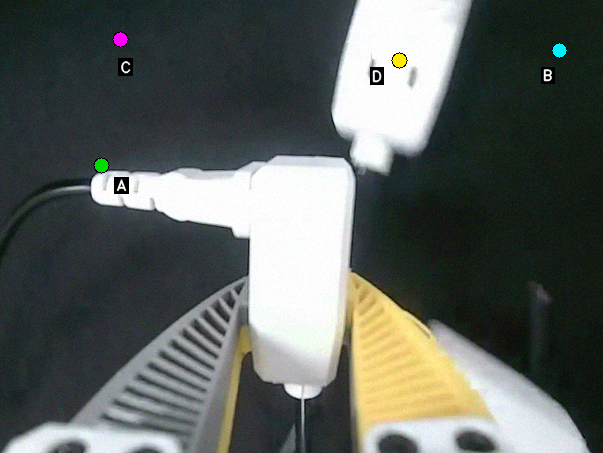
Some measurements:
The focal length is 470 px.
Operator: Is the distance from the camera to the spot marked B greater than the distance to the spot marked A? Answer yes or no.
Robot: No
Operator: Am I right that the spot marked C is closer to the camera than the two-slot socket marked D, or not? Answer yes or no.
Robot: No
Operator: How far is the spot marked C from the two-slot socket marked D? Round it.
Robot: 9 cm
